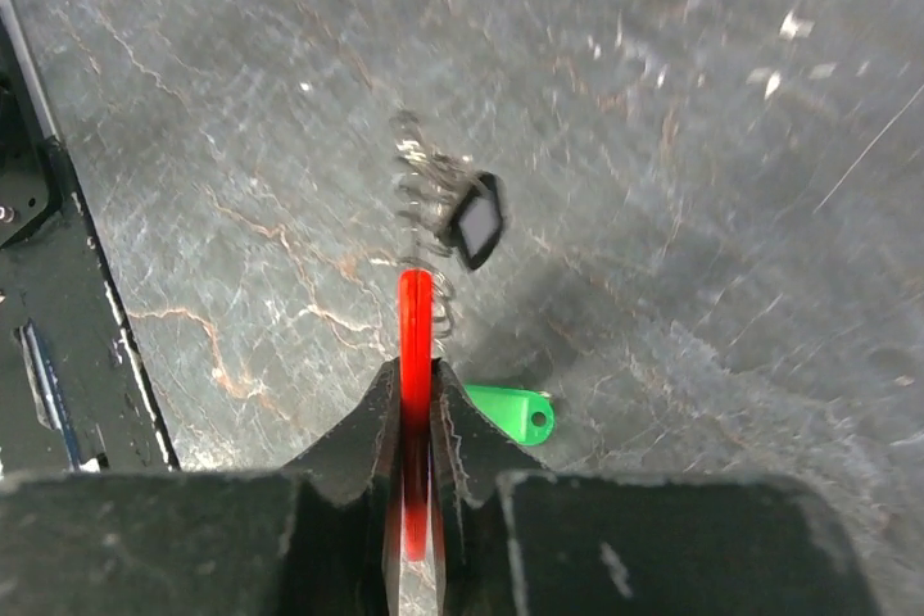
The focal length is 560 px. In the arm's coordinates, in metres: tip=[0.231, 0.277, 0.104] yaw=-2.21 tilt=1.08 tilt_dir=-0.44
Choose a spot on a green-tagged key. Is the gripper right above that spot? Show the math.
Green-tagged key: at (519, 410)
Where the gripper would land: (497, 382)
Gap right in the image ~ 0.012 m
Gap up in the image ~ -0.011 m
Image right, in the arm's axes = (cos(yaw), sin(yaw)) = (cos(-2.21), sin(-2.21)) = (-0.597, -0.803)
Image up, in the arm's axes = (-sin(yaw), cos(yaw)) = (0.803, -0.597)
Move = gap right * image right + gap up * image up = 0.012 * (-0.597, -0.803) + (-0.011) * (0.803, -0.597) = (-0.016, -0.003) m
Target = tip + move = (0.231, 0.277) + (-0.016, -0.003) = (0.215, 0.274) m
Distance to move = sqrt((-0.016)**2 + (-0.003)**2) = 0.016 m
Lined up (within 0.02 m)? 0.016 < 0.02, so yes
